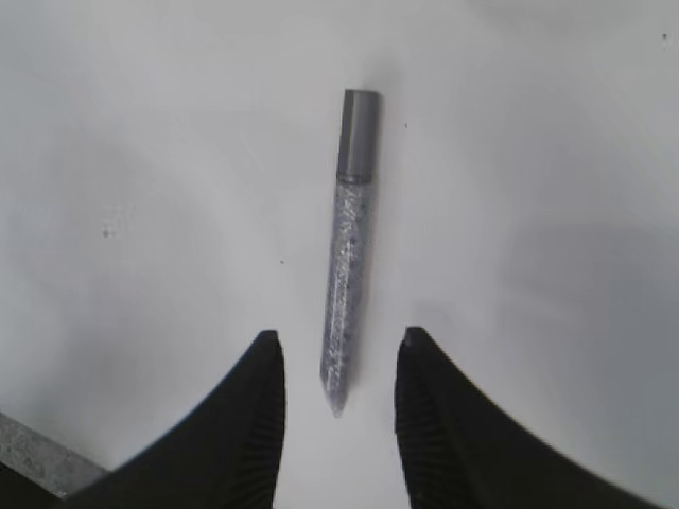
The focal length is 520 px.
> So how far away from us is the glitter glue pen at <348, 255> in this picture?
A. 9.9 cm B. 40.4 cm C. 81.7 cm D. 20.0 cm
D.
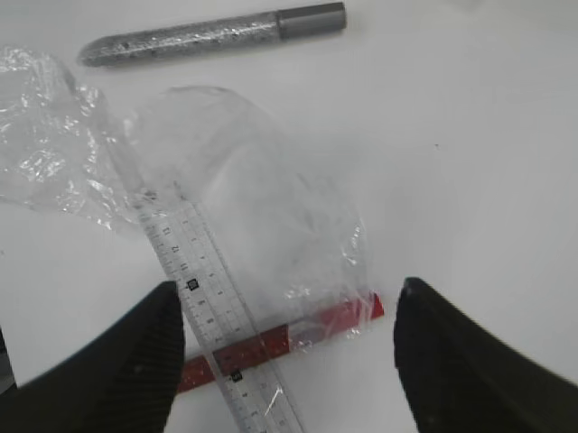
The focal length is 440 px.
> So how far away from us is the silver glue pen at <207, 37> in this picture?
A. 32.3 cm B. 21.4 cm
B.
